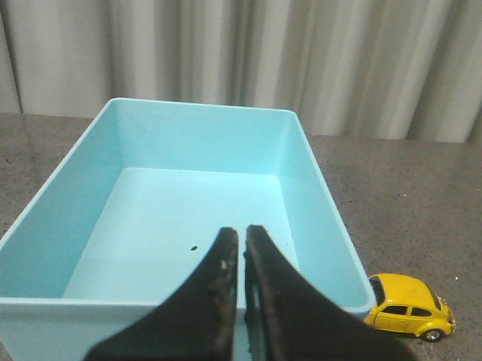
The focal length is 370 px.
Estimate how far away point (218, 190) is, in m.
0.486
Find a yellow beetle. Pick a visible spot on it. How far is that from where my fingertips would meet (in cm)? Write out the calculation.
Where the fingertips would meet: pixel (240, 270), depth ≈ 11.6 cm
Yellow beetle: pixel (407, 307), depth ≈ 31.8 cm
Forward = object depth - fingertip depth = 31.8 - 11.6 = 20.2 cm
Right of the fingertips ≈ 14.1 cm
Down from the fingertips ≈ 8.8 cm
Straight-line distance = √(forward² + right² + down²) = √(20.2² + 14.1² + 8.8²) = 26.2 cm
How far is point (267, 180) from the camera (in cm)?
51.8
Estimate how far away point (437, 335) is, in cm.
32.7
